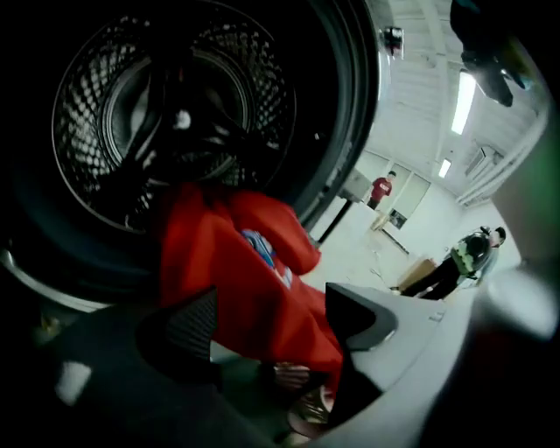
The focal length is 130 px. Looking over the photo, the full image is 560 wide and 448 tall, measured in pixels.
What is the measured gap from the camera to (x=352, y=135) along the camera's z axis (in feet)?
0.545

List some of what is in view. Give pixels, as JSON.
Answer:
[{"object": "red cloth", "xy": [246, 281]}, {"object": "perforated drum", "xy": [174, 115]}]

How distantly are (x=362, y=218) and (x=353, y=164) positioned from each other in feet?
9.666

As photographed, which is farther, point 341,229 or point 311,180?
point 341,229

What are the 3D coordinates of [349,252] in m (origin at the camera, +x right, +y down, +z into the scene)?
(1.063, 0.443, 1.782)

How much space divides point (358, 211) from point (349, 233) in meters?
0.610

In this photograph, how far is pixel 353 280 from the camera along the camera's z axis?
1.284m

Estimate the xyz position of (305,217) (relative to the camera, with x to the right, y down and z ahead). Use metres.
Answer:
(0.055, -0.010, 0.253)

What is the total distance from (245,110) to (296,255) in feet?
1.814

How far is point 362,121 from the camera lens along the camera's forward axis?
0.152m

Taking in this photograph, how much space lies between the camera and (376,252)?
88.19 inches

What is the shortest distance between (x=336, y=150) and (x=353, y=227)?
119.12 inches

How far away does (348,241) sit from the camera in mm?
2115

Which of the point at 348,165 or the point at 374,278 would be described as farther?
the point at 374,278

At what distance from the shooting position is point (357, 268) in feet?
4.982

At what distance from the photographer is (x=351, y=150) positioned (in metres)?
0.191

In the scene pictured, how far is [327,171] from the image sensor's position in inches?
7.59

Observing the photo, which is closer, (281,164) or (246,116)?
(281,164)
